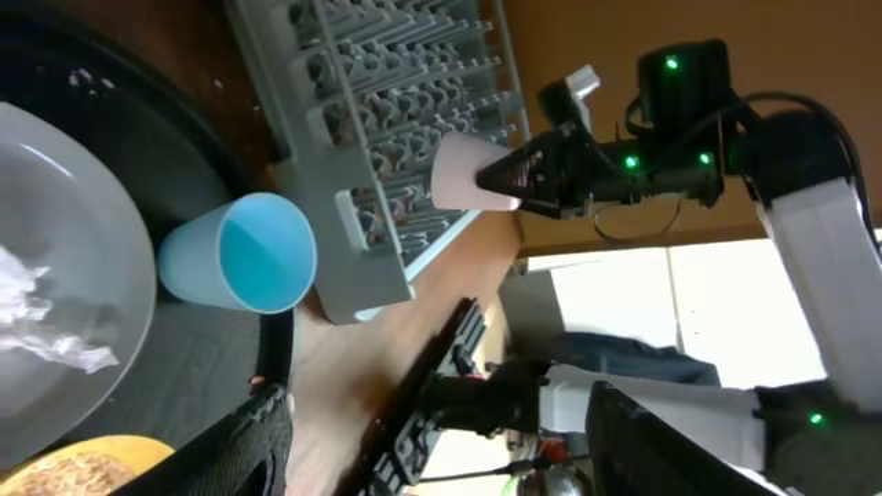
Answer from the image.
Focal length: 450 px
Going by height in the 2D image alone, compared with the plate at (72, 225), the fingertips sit lower.
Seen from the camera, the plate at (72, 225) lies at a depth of 0.262 m.
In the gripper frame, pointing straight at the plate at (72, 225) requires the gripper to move down.
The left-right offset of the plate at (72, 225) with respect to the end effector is 0.218 m left.
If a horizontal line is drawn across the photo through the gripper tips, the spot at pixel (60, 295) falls above it.
